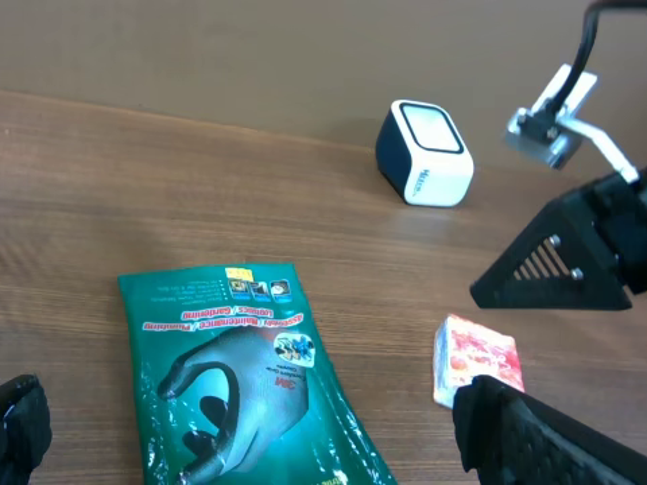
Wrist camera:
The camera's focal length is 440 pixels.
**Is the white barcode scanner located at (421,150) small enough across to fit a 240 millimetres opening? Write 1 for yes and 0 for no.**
1

